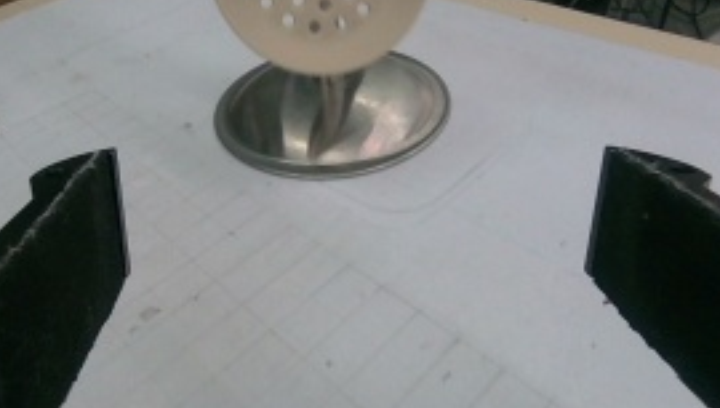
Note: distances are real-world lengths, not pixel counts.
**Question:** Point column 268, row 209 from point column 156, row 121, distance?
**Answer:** 12.2 cm

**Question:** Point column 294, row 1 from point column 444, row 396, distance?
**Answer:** 20.5 cm

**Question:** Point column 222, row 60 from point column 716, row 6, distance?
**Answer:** 187.1 cm

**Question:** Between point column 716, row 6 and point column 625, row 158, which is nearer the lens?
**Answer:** point column 625, row 158

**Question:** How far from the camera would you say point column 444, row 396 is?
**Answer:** 22.0 cm

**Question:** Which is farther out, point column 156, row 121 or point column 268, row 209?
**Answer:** point column 156, row 121

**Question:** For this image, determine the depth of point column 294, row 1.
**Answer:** 30.0 cm

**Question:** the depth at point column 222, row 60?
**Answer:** 41.9 cm

